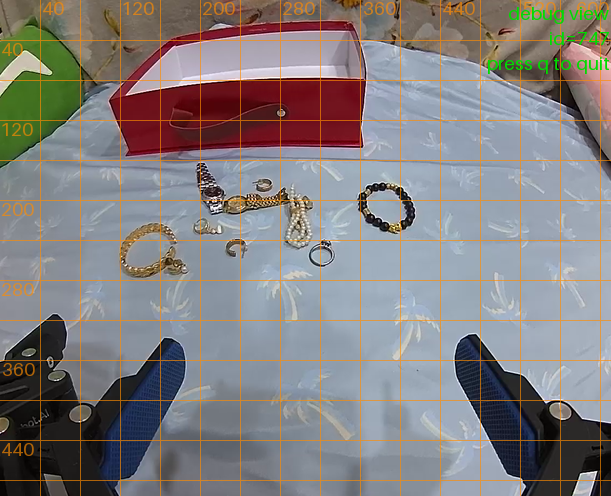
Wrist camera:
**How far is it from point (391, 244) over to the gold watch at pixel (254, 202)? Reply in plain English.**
They're about 5.3 inches apart.

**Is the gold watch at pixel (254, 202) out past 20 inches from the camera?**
no

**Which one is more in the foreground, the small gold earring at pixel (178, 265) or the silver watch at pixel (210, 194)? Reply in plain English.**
The closer one is the small gold earring.

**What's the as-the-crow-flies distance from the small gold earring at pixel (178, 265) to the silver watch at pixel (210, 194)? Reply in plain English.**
Roughly 3.8 inches.

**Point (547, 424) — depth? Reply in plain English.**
Roughly 2.3 inches from the viewpoint.

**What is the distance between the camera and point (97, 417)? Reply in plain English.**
About 2.5 inches.

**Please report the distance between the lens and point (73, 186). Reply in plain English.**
About 14.5 inches.

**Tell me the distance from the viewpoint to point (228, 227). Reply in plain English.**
The depth is 12.0 inches.

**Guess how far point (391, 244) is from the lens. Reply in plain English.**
Depth: 11.3 inches.

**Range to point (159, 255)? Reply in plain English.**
Depth: 11.1 inches.

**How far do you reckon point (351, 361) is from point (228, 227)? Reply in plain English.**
~6.6 inches

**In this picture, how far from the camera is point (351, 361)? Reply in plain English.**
8.4 inches or so.

